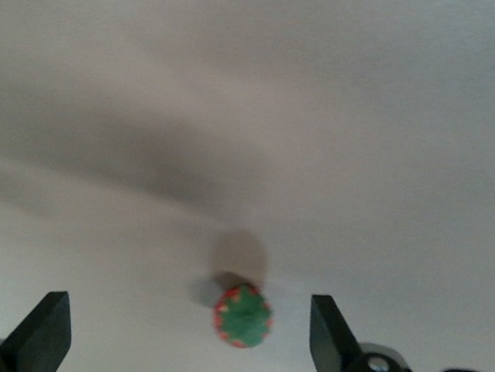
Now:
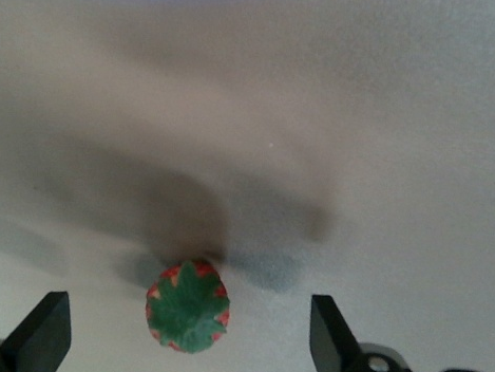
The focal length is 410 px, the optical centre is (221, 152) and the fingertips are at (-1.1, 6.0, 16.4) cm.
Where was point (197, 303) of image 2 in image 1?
[252, 314]
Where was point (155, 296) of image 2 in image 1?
[222, 311]
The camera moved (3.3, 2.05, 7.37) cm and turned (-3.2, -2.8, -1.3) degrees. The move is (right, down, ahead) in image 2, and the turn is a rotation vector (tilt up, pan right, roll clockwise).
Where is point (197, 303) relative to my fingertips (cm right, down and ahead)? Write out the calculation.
Match in image 1: (252, 314)
Lens distortion: small
Corrected for the turn = (252, 314) rotated by (3.2, 2.8, 1.3) degrees = (268, 290)
Shift in x = 268 - 197 = 71 px
Pixels from centre = 268 - 221 = 47 px
Depth = (focal length * move right - pixels from centre * move ahead) / shift = (410 * 3.3 - 47 * 7.37) / 71 = (1353 - 346.39) / 71 = 1006.61 / 71 = 14.2 cm
Right of the camera = (x - centre x) * depth / focal length = (197 - 221) * 14.2 / 410 = -0.8 cm
Down from the camera = (y - centre y) * depth / focal length = (303 - 152) * 14.2 / 410 = 5.2 cm
Offset = (right, down, depth) - fingertips = (-0.8, 5.2, 14.2) - (-1.1, 6.0, 16.4) = (0.3, -0.8, -2.2) cm
Between the fingers? maybe
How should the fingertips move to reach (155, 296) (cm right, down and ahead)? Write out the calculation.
Match in image 1: (222, 311)
Lens distortion: small
Corrected for the turn = (222, 311) rotated by (3.2, 2.8, 1.3) degrees = (239, 286)
Shift in x = 239 - 155 = 84 px
Pixels from centre = 239 - 221 = 18 px
Depth = (focal length * move right - pixels from centre * move ahead) / shift = (410 * 3.3 - 18 * 7.37) / 84 = (1353 - 132.66) / 84 = 1220.34 / 84 = 14.5 cm
Right of the camera = (x - centre x) * depth / focal length = (155 - 221) * 14.5 / 410 = -2.3 cm
Down from the camera = (y - centre y) * depth / focal length = (296 - 152) * 14.5 / 410 = 5.1 cm
Offset = (right, down, depth) - fingertips = (-2.3, 5.1, 14.5) - (-1.1, 6.0, 16.4) = (-1.2, -0.9, -1.9) cm
Between the fingers? maybe
